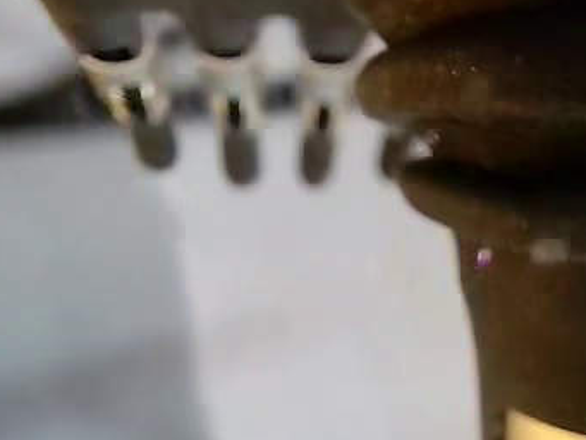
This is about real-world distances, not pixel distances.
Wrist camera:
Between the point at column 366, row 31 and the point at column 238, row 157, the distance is 0.087 m.
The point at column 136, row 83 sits 0.136 m from the camera.
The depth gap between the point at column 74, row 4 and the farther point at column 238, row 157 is 0.084 m.
